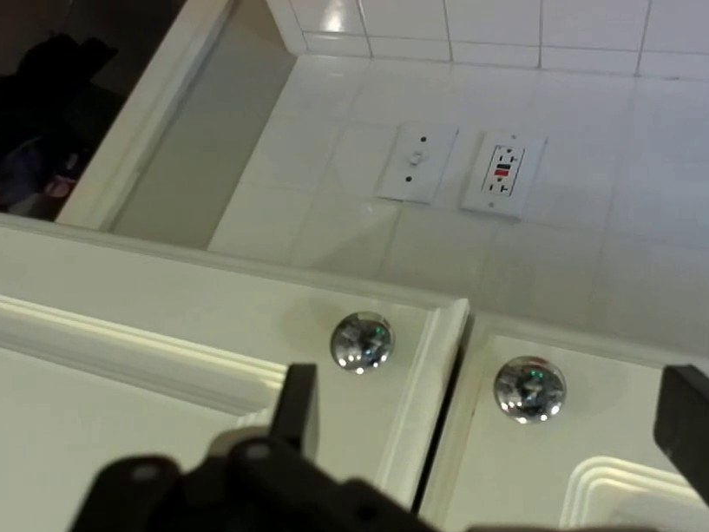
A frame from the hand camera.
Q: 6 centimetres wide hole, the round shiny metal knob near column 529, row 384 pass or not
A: yes
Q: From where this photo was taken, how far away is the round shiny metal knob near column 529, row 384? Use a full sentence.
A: Relative to the camera, the round shiny metal knob near column 529, row 384 sits at a depth of 28.7 centimetres.
